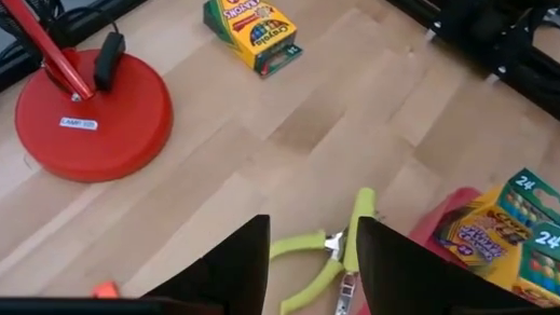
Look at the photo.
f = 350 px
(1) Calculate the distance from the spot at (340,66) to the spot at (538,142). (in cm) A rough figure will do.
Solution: 29 cm
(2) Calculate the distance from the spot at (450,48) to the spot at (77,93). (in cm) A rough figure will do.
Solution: 49 cm
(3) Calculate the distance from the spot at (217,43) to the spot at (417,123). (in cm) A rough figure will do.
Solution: 27 cm
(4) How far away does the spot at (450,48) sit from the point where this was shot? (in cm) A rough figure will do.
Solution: 52 cm
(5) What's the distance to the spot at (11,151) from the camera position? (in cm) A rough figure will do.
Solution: 34 cm
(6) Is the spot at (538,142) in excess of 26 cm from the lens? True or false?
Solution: true
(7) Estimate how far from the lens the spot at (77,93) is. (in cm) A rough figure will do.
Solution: 31 cm
